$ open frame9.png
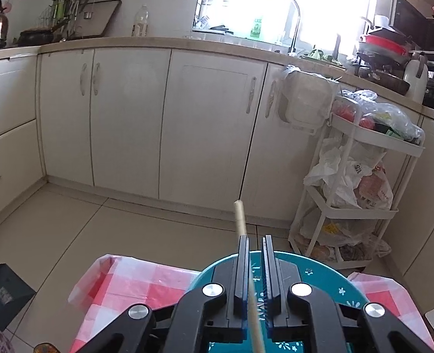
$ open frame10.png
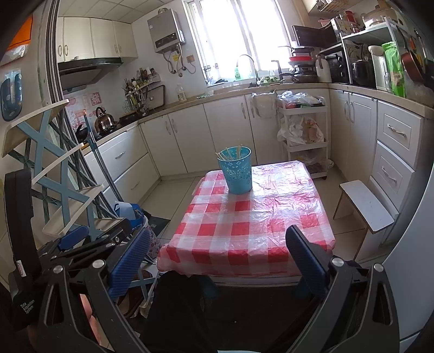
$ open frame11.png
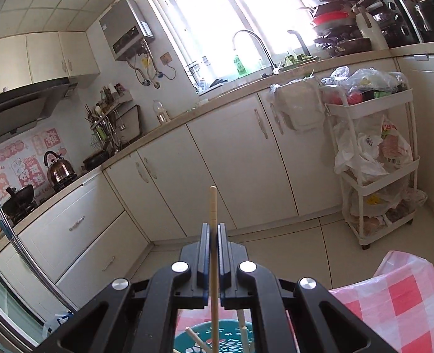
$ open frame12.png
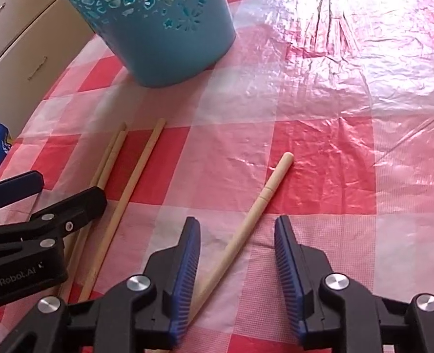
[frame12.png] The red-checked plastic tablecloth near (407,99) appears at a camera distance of 13.7 cm.
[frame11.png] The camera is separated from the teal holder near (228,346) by 13.1 cm.
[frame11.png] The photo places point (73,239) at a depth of 85.1 cm.
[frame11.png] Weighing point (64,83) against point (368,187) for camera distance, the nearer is point (368,187).
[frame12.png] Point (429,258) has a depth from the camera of 9.5 cm.
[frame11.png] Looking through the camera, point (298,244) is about 88.3 cm away.
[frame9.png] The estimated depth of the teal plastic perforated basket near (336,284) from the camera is 15.1 cm.
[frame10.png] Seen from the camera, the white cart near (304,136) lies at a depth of 117.5 cm.
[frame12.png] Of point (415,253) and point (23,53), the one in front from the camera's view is point (415,253).
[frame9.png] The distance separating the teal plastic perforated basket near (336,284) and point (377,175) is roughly 85.7 cm.
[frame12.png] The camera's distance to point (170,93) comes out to 22.2 cm.
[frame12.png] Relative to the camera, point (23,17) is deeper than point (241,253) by 85.0 cm.
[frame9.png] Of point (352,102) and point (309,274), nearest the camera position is point (309,274).
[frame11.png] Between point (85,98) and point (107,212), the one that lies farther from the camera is point (85,98).
